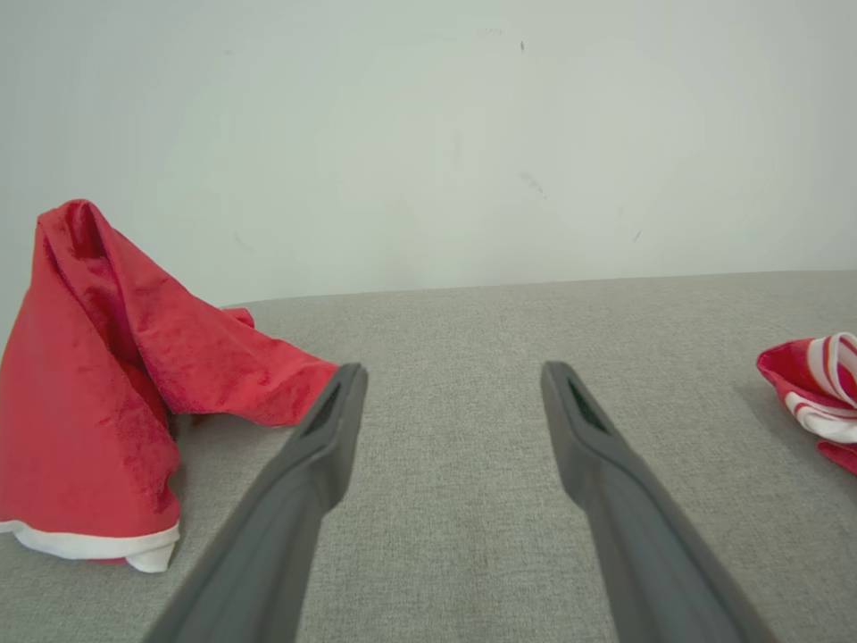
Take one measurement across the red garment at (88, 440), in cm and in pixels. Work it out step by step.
Actual span ≈ 15.1 cm
Opposite edges: (21, 541), (188, 292)
Apparent span = sqrt((188 - 21)^2 + (541 - 292)^2) = 300 px
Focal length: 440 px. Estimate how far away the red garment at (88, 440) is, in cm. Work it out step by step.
Distance from the camera = focal length * actual span / apparent span = 440 * 15.1 / 300 = 22.1 cm
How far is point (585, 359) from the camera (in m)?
0.326
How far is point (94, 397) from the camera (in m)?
0.205
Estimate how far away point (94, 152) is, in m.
0.585
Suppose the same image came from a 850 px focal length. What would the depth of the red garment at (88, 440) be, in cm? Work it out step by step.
Distance from the camera = focal length * actual span / apparent span = 850 * 15.1 / 300 = 42.8 cm
